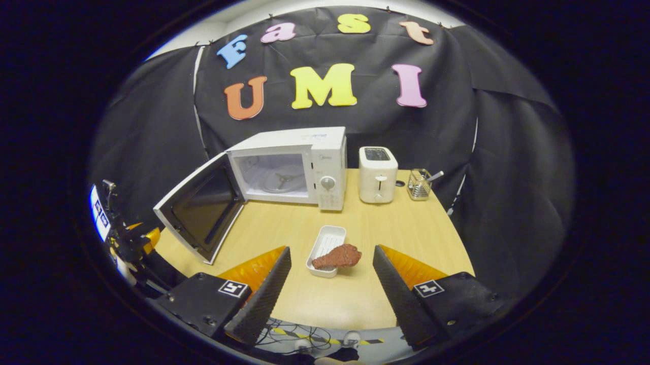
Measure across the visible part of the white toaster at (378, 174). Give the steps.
True size ≈ 12.3 cm
Edge pixels: (359, 174), (396, 174)
Apparent size = 396 − 359 = 37 px
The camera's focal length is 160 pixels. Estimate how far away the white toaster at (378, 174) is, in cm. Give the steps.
Depth = focal length × true size ÷ apparent size = 160 × 12.3 ÷ 37 = 53.2 cm
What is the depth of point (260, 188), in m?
0.608
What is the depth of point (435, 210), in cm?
48.1
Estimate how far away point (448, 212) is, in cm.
95.7
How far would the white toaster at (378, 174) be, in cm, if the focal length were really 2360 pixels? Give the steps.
Depth = focal length × true size ÷ apparent size = 2360 × 12.3 ÷ 37 = 784.5 cm
